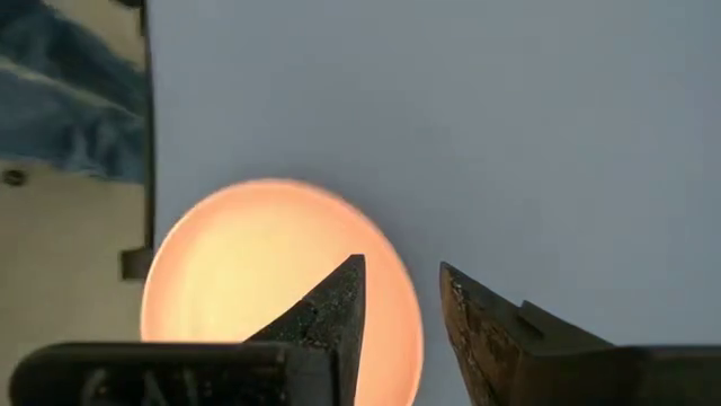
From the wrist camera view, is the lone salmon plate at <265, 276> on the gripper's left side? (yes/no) yes
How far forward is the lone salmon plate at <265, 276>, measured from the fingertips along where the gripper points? About 126 millimetres.
